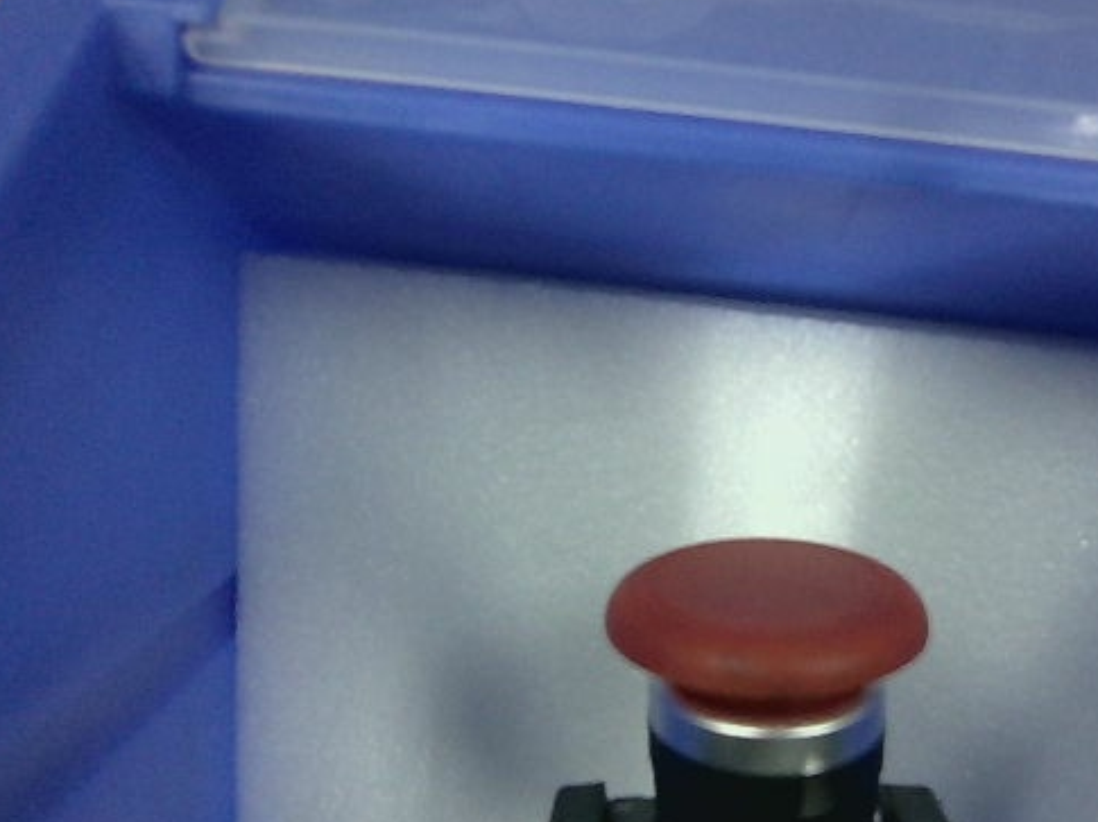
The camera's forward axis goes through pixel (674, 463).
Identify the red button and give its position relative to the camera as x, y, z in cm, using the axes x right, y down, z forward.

(1.1, 2.0, 12.9)

